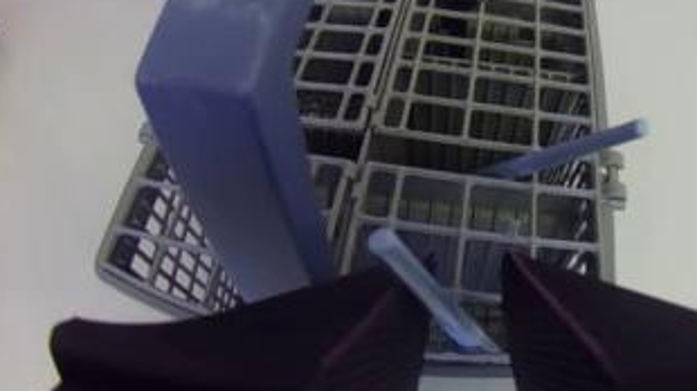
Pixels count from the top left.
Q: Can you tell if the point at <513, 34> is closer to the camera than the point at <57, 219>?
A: yes
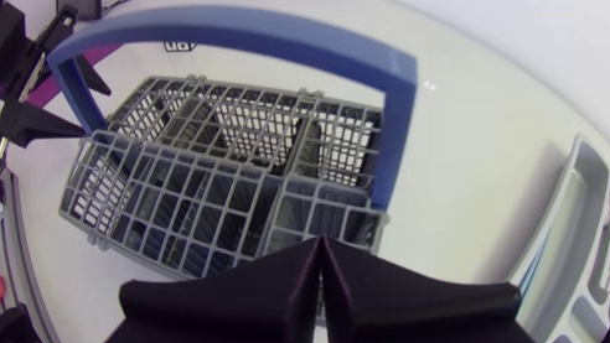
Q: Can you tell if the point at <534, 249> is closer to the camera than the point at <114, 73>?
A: yes
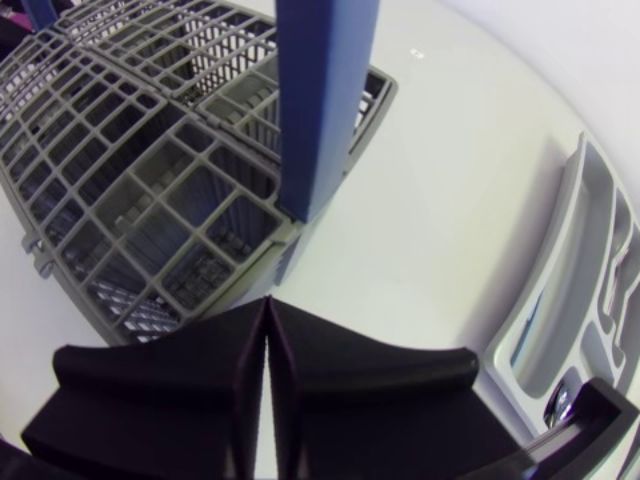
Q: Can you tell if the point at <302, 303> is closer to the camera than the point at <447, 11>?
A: yes
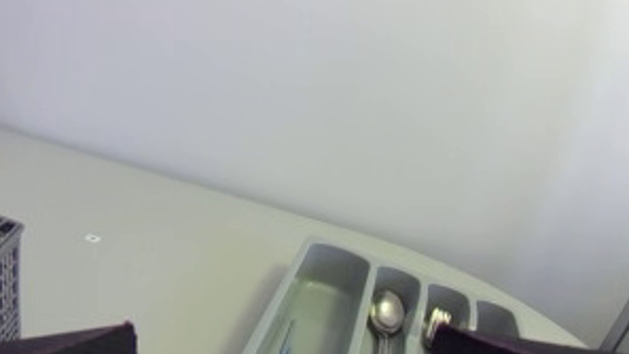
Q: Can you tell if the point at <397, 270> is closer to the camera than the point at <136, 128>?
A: yes
